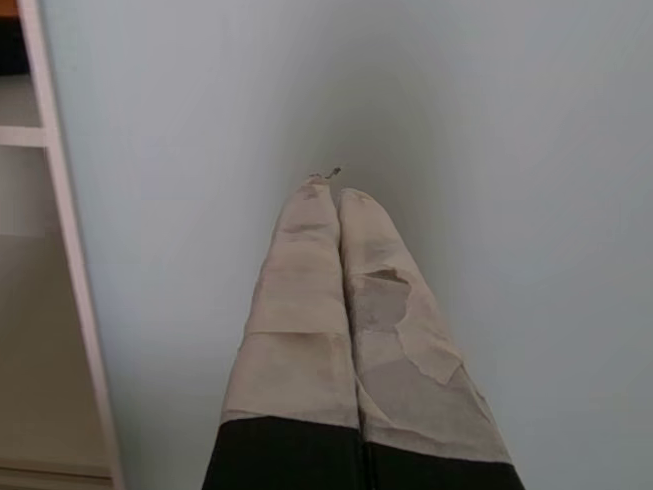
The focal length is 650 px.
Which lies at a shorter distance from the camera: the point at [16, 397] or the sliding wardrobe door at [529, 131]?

sliding wardrobe door at [529, 131]

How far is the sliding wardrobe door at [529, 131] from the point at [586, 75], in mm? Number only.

51

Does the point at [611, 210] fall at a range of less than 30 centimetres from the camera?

no

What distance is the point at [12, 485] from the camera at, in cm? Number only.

77.9

